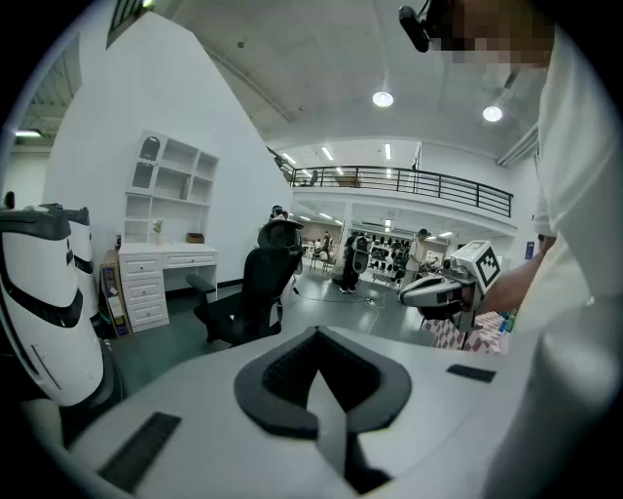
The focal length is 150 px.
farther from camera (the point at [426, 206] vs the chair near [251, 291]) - the point at [426, 206]
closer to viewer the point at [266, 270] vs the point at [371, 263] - the point at [266, 270]
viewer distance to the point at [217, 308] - 3.1 feet
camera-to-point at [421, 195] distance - 12.0 feet
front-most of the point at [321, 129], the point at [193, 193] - the point at [193, 193]
